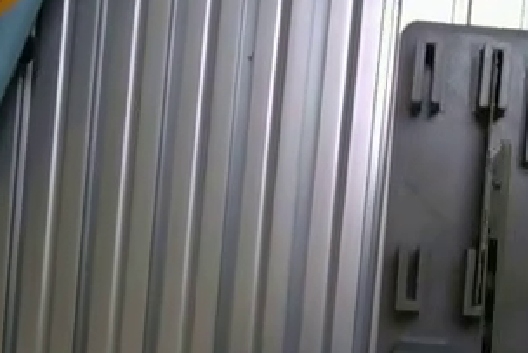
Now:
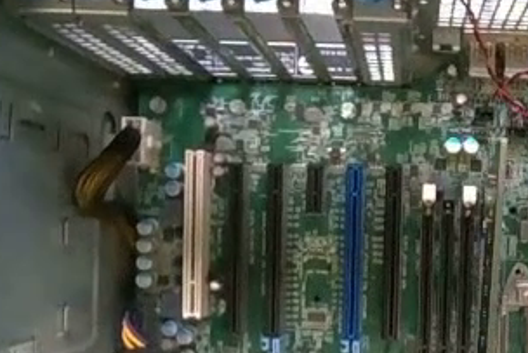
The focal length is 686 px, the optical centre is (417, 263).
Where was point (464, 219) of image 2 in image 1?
out of view
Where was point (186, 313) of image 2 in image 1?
out of view
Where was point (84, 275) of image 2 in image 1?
out of view
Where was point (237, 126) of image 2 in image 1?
out of view
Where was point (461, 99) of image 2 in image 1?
out of view
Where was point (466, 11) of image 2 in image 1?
out of view
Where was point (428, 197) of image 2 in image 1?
out of view
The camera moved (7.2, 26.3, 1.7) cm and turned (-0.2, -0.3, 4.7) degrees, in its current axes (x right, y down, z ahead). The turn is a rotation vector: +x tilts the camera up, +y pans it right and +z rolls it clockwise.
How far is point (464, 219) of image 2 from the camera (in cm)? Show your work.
In image 1: out of view, so can't triangulate
Depth by eye ≈ 36.1 cm
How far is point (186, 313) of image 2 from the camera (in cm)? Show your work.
In image 1: out of view, so can't triangulate
Depth by eye ≈ 35.1 cm
